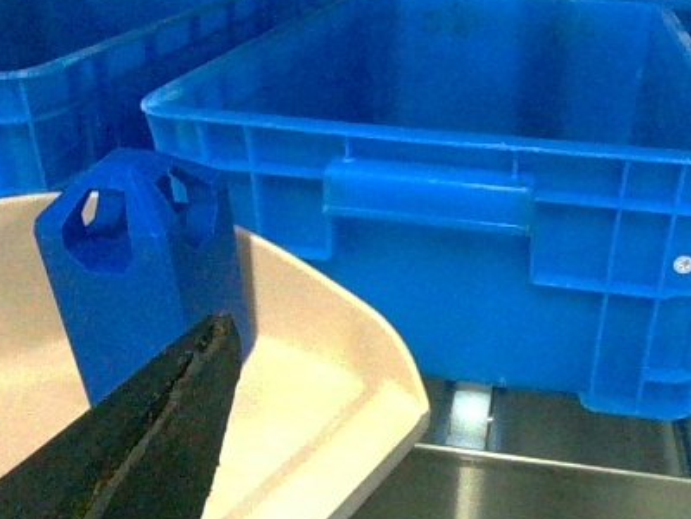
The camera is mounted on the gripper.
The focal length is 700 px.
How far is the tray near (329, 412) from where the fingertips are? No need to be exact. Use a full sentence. Measured from the fingertips, the tray near (329, 412) is 17 centimetres away.
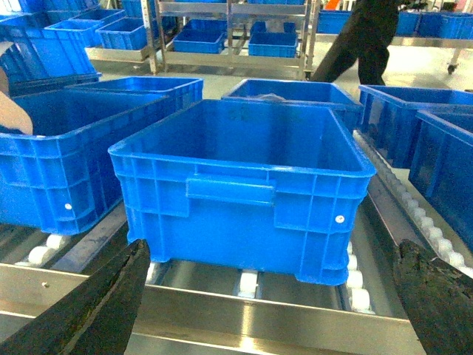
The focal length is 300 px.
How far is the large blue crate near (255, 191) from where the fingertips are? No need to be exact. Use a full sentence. Measured from the fingertips, the large blue crate near (255, 191) is 23 centimetres away.
